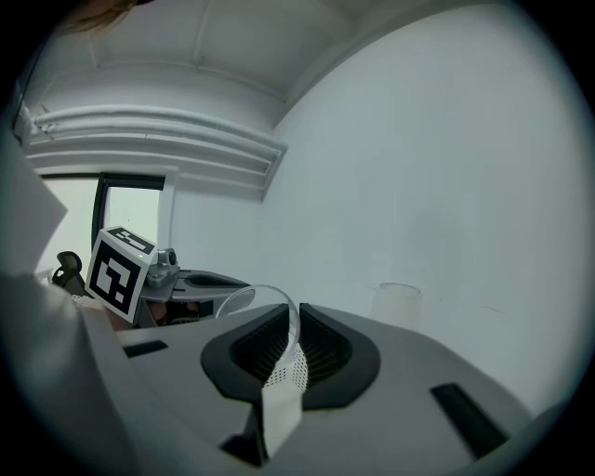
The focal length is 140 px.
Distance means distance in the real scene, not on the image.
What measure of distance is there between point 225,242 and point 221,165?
818 millimetres

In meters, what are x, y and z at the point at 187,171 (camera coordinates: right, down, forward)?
(-1.097, -0.648, 1.109)

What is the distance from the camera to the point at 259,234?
1.541m

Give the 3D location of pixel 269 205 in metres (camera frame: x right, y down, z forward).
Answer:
(-0.290, -0.311, 1.381)

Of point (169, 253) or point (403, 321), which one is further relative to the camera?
point (403, 321)

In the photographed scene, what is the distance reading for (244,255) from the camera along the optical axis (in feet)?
4.783

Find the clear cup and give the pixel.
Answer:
(250,303)

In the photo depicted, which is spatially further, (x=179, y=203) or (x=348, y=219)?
(x=179, y=203)

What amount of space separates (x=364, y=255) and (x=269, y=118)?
1.926 metres

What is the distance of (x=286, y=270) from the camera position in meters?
1.048

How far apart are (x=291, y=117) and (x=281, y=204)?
89.6 centimetres

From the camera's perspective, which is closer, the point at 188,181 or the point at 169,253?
the point at 169,253

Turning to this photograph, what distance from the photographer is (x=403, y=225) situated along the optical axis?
17.01 inches

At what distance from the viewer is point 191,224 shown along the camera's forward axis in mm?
1159

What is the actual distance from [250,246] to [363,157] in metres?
1.334

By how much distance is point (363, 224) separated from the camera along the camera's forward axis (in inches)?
22.36

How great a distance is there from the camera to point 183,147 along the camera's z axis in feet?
3.263

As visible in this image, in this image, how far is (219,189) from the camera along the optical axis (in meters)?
1.309
